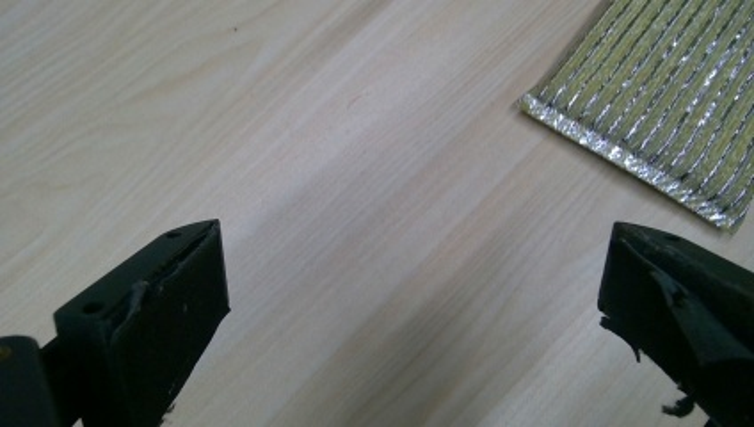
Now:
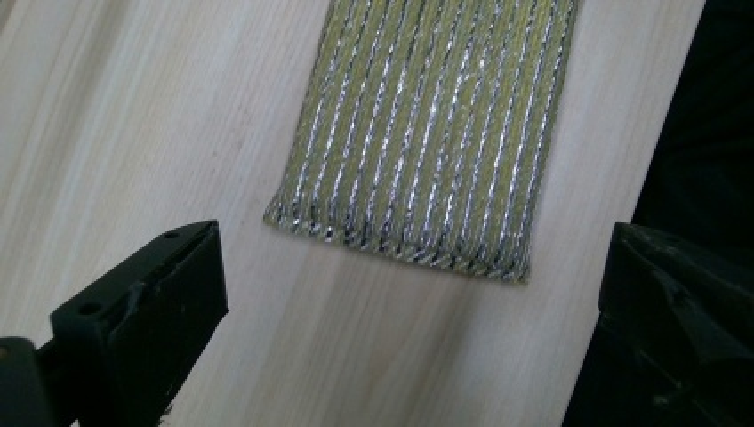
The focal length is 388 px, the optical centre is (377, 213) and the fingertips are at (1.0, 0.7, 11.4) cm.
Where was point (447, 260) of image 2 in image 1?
[667, 184]
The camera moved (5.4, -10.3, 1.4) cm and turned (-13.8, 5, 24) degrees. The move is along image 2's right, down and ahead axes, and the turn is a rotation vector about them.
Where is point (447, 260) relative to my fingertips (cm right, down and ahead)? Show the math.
In image 1: (667, 184)
Lens distortion: small
Corrected for the turn = (667, 184) rotated by (13.8, -5, -24) degrees = (583, -21)
Shift in y = -21 − 260 = -281 px
Pixels from centre = -21 − 213 = -234 px
Depth = (focal length × move down − pixels from centre × move ahead) / shift = (388 × (-10.3) − (-234) × 1.4) / (-281) = (-3996.4 − (-327.6)) / (-281) = -3668.8 / (-281) = 13.1 cm
Right of the camera = (x − centre x) × depth / focal length = (447 − 377) × 13.1 / 388 = 2.4 cm
Down from the camera = (y − centre y) × depth / focal length = (260 − 213) × 13.1 / 388 = 1.6 cm
From the fingertips = (right, down, depth) − fingertips = (2.4, 1.6, 13.1) − (1.0, 0.7, 11.4) = (1.4, 0.9, 1.7) cm
Would the fingertips close on that exact spot? maybe
